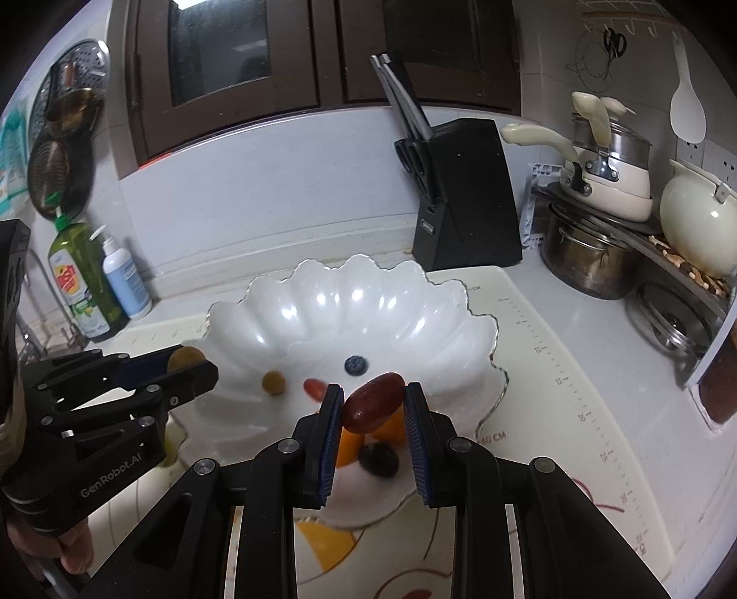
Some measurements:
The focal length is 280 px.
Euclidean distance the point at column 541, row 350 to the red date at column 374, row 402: 0.260 meters
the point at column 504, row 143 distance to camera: 0.352 meters
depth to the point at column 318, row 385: 0.249 meters
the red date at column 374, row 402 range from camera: 0.111 meters
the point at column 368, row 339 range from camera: 0.311 meters
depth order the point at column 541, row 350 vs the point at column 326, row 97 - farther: the point at column 326, row 97
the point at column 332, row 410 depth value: 0.098 meters
